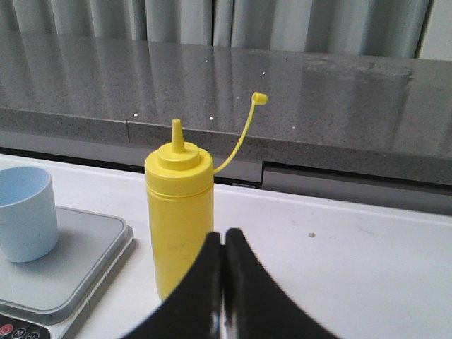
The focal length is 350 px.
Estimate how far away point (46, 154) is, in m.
0.66
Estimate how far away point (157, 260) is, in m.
0.34
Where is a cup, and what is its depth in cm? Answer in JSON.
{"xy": [29, 231], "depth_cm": 35.4}
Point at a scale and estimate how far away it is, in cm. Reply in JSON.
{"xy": [46, 291], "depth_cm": 34.8}
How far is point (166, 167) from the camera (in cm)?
29.8
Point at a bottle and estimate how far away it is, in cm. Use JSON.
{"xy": [179, 169], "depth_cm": 29.8}
